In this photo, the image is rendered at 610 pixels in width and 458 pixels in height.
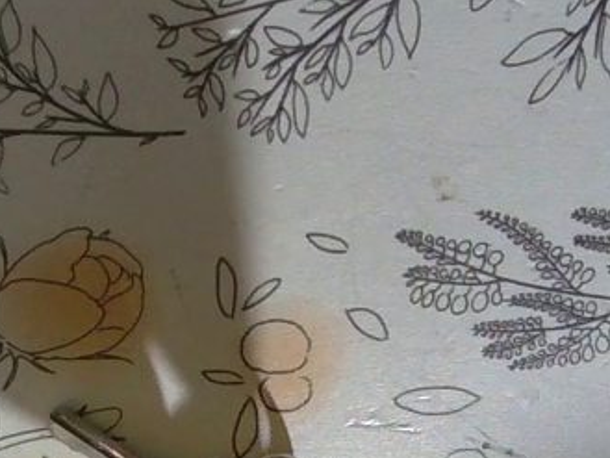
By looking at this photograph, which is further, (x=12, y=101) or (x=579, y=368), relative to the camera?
(x=579, y=368)

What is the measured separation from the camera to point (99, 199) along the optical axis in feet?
0.269

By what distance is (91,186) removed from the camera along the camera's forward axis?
0.082 meters

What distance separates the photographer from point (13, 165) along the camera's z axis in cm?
7.9

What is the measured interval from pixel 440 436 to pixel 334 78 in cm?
5.0

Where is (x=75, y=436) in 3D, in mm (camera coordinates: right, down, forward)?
(-29, 27, 90)

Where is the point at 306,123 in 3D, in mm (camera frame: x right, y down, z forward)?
(0, -12, 84)

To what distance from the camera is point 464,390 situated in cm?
9.7

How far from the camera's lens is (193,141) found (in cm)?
8.2

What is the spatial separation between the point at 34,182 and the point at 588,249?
0.068 metres

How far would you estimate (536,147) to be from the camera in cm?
9.0

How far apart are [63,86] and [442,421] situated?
6.4 cm

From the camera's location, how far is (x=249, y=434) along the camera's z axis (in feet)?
0.308

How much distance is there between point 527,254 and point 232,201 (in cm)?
3.8

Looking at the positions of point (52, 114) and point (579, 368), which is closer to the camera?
point (52, 114)

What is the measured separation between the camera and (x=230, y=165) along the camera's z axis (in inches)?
3.30

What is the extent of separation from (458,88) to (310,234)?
0.95 inches

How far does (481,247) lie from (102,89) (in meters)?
0.049

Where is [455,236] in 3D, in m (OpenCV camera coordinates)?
(0.018, 0.001, 0.091)

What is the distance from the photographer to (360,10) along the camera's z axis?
8.1cm
